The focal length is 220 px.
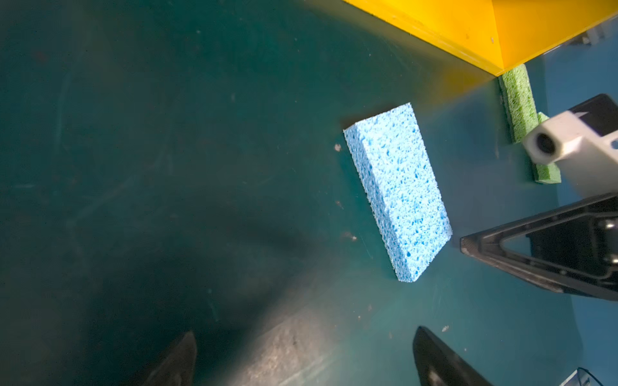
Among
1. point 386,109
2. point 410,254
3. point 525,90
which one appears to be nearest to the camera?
point 410,254

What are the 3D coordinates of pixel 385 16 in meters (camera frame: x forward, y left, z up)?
(0.193, -0.071, 0.159)

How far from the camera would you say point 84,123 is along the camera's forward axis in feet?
0.287

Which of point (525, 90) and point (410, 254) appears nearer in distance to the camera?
point (410, 254)

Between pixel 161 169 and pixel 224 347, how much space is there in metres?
0.085

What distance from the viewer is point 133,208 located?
0.093 metres

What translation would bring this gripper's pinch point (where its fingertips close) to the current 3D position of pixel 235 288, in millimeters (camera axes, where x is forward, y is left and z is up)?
(17, 35, 12)

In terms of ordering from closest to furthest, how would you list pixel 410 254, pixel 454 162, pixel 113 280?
pixel 113 280 → pixel 410 254 → pixel 454 162

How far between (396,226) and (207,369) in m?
0.137

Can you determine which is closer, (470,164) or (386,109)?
(386,109)

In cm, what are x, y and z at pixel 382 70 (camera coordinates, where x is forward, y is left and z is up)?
(19.0, -6.7, 11.2)

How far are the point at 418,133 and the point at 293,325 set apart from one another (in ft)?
0.542

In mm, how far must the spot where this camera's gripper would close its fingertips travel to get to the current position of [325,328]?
48

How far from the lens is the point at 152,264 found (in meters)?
0.095

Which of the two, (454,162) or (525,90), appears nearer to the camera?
(454,162)

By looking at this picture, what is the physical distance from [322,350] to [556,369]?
485 mm

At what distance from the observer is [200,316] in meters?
0.102

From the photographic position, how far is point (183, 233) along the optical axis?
0.102 m

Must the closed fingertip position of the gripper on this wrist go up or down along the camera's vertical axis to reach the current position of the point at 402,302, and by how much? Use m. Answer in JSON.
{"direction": "down", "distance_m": 0.021}

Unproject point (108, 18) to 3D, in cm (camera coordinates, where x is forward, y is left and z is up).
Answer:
(9.5, 8.6, 7.8)

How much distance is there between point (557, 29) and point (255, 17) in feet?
1.278

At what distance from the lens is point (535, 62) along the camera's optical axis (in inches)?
17.82

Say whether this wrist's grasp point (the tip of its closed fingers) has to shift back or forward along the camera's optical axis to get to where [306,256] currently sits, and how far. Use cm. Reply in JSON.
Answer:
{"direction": "forward", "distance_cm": 4.0}

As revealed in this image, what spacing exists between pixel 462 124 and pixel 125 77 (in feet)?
1.036

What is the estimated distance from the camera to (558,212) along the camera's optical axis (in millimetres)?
178

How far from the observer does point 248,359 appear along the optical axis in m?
0.111

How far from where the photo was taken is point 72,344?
0.262ft
